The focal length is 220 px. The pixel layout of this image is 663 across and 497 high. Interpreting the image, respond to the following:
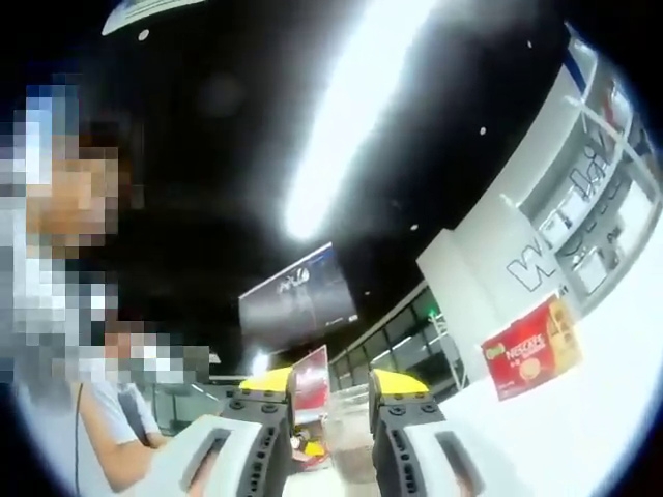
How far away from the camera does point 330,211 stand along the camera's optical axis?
2.313 metres

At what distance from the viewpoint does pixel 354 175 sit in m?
2.018

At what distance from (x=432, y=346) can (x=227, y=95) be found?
14.618 ft

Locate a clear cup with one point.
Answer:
(347, 440)

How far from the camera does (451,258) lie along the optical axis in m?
2.643

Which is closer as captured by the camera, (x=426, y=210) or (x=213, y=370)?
(x=426, y=210)

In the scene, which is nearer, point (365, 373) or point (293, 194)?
point (293, 194)

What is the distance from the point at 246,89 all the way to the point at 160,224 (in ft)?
5.382

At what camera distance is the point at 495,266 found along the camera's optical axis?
2194 millimetres

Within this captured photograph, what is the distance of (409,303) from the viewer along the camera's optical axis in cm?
413.5

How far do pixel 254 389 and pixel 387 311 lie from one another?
4.583m

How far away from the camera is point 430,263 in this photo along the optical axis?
297.3 centimetres

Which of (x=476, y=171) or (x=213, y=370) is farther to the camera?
(x=213, y=370)

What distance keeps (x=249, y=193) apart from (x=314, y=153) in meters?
0.751

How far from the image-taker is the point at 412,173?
2078 millimetres

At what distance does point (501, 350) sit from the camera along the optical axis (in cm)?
37.5

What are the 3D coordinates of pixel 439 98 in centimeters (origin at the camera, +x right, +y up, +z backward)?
(100.4, 157.5, -140.5)

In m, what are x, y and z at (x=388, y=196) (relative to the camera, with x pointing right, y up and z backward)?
(0.627, 0.785, -2.271)
